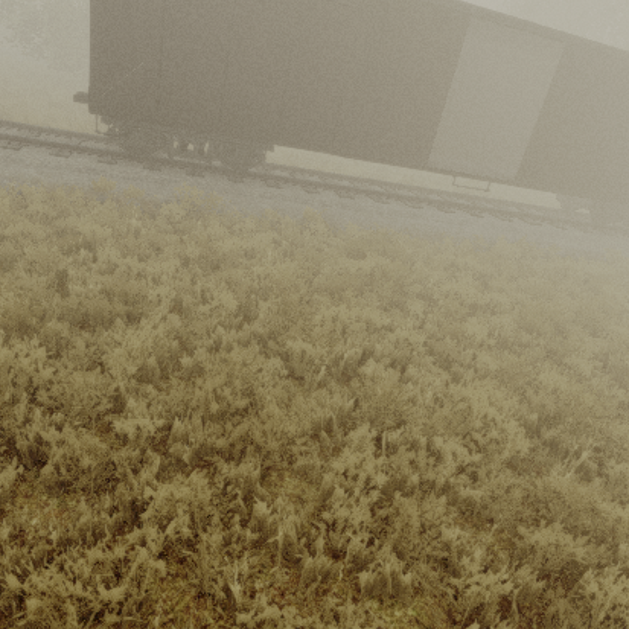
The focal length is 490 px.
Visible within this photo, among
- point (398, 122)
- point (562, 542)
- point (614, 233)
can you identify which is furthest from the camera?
point (614, 233)

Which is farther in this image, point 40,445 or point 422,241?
point 422,241

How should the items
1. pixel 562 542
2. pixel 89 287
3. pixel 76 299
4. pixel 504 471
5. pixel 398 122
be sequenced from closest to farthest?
1. pixel 562 542
2. pixel 504 471
3. pixel 76 299
4. pixel 89 287
5. pixel 398 122

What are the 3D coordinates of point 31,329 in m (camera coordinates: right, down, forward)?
(-3.32, 0.18, 5.66)

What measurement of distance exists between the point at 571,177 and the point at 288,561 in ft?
44.8

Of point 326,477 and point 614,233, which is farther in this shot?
point 614,233

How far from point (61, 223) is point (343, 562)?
7205mm

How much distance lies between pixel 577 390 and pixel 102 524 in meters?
5.73

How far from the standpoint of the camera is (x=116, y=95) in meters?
9.96

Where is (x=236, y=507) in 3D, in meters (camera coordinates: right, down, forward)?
(-0.68, 1.67, 4.23)

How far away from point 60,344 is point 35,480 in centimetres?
189

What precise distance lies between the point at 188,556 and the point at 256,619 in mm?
930

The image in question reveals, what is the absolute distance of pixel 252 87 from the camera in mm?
10554

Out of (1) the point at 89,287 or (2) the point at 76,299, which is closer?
(2) the point at 76,299

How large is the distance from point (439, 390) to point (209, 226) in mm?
5539

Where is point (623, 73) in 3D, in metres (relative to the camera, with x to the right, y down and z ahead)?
(8.01, -6.25, 12.67)

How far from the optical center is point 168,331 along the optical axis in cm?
621

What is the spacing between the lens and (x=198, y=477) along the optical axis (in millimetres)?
3807

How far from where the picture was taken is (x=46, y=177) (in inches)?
389

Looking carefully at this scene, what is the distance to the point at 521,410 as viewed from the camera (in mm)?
6052

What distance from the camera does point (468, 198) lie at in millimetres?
16191

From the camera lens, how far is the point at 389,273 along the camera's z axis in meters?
9.07

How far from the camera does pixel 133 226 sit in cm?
894
